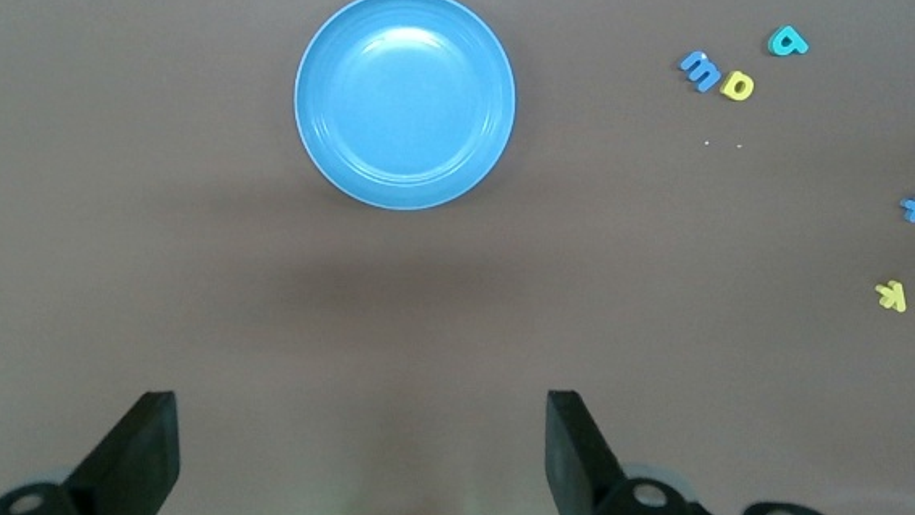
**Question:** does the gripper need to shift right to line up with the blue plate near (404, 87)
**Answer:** yes

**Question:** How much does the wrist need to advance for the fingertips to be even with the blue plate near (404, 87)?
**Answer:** about 42.4 cm

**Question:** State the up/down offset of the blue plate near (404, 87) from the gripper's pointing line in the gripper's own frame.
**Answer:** 10.0 cm up

